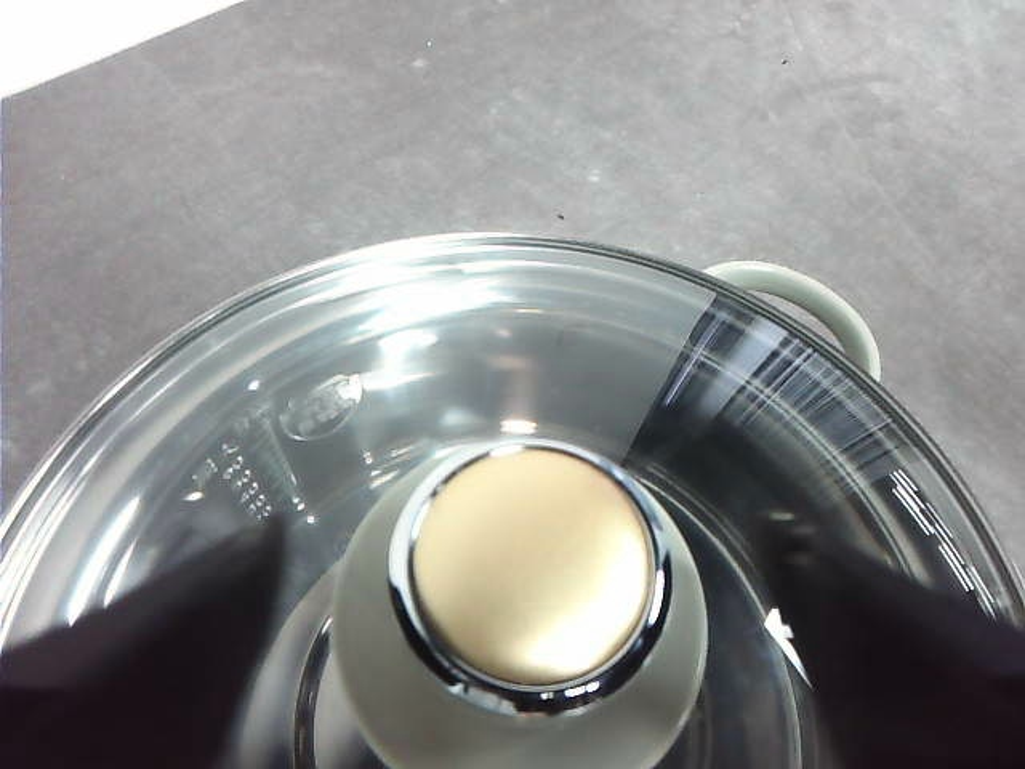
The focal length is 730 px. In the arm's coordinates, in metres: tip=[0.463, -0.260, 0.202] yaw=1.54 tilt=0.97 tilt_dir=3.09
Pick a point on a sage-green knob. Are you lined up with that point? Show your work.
Sage-green knob: at (529, 585)
Spot straight below the gripper: (523, 532)
Error right in the image ≈ 0.000 m
Error up in the image ≈ -0.014 m
Image right, in the arm's axes = (cos(yaw), sin(yaw)) = (cos(1.54), sin(1.54)) = (0.031, 1.000)
Image up, in the arm's axes = (-sin(yaw), cos(yaw)) = (-1.000, 0.031)
Move = error right * image right + error up * image up = 0.000 * (0.031, 1.000) + (-0.014) * (-1.000, 0.031) = (0.014, 0.000) m
Target = tip + move = (0.463, -0.260) + (0.014, 0.000) = (0.477, -0.260) m
Distance to move = sqrt(0.014^2 + 0.000^2) = 0.014 m
Lined up (within 0.02 m)? 0.014 < 0.02, so yes
